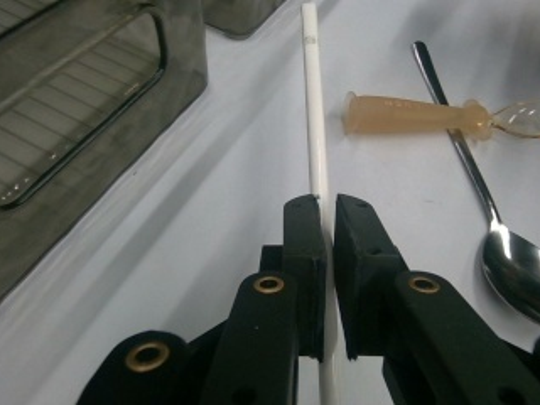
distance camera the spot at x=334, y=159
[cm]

Around 17.9 centimetres.

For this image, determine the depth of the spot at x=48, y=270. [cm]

Depth: 14.0 centimetres.

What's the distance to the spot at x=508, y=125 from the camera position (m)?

It's 0.195 metres away.

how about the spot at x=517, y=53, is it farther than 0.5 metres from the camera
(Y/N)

N

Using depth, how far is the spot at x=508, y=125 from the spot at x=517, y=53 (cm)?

Close to 8.0 centimetres.

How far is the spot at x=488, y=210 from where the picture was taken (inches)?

Its depth is about 6.7 inches.

